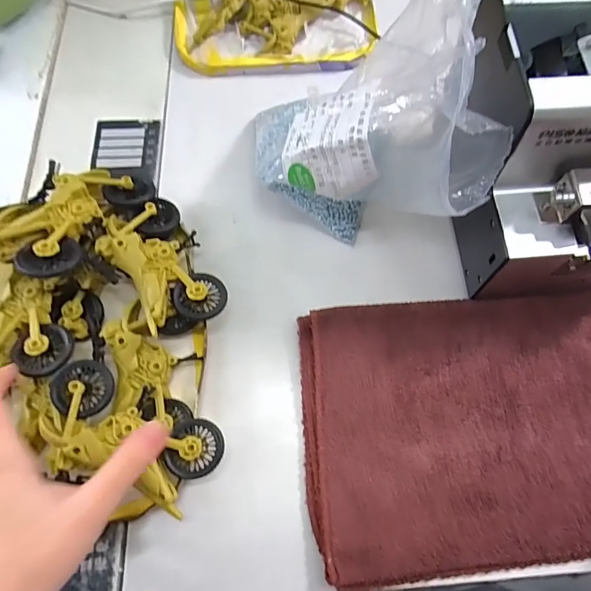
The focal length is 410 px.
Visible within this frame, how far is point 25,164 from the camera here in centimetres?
40.7

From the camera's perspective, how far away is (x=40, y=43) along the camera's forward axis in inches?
17.93

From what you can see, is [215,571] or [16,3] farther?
[16,3]

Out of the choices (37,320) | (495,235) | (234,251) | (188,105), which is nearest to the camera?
(495,235)

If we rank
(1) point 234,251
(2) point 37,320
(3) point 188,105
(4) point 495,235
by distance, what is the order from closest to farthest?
1. (4) point 495,235
2. (2) point 37,320
3. (1) point 234,251
4. (3) point 188,105

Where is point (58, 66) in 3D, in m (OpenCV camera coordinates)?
(-0.226, -0.220, 0.447)

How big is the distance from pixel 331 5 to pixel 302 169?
24.4cm

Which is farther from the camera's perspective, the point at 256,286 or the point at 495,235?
the point at 256,286

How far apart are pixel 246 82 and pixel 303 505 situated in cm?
38.8

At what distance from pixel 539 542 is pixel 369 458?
0.13m

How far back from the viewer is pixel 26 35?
0.46 m

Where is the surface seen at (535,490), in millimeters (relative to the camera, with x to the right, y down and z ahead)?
(173, 141, 263)

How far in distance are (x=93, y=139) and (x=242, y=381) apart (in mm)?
269

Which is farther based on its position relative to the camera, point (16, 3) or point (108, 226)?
point (16, 3)

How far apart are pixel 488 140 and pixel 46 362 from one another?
324 millimetres

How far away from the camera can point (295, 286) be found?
0.34m

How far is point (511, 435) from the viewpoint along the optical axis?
279 mm

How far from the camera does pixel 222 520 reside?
28.7cm

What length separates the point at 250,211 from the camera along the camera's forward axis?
0.37m

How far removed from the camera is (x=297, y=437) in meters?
0.30

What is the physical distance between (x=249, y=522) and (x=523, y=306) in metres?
0.27

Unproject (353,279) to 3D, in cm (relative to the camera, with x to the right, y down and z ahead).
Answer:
(5.2, -1.3, 34.4)

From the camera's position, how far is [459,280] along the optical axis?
32.3 centimetres
